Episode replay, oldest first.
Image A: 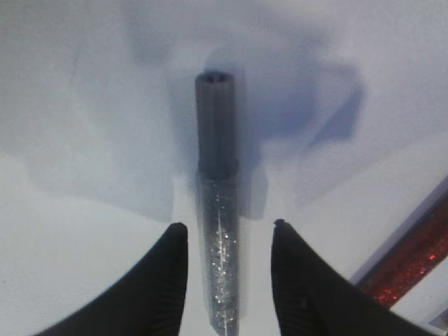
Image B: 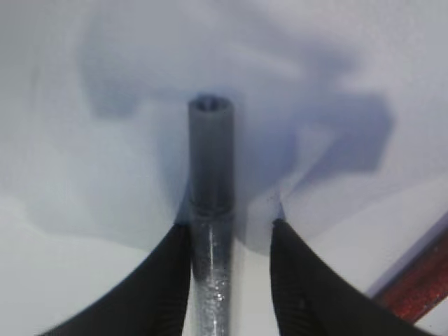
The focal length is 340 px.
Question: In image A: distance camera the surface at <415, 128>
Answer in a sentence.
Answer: The camera is 122 millimetres from the surface at <415, 128>.

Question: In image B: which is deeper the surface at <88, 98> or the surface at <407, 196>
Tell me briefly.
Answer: The surface at <407, 196>.

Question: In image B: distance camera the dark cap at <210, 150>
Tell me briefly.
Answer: About 100 millimetres from the camera.

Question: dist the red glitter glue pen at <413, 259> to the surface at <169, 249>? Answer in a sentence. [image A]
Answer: That's roughly 105 millimetres.

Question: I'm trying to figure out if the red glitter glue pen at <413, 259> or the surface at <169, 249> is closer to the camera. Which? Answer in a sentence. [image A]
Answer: The nearer one is the surface at <169, 249>.

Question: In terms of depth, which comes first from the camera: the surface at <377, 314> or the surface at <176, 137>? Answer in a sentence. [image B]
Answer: The surface at <377, 314> is closest.

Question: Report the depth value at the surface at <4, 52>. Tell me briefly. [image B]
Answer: 89 millimetres from the camera.

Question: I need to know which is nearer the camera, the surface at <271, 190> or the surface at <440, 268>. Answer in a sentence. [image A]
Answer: The surface at <271, 190> is nearer.

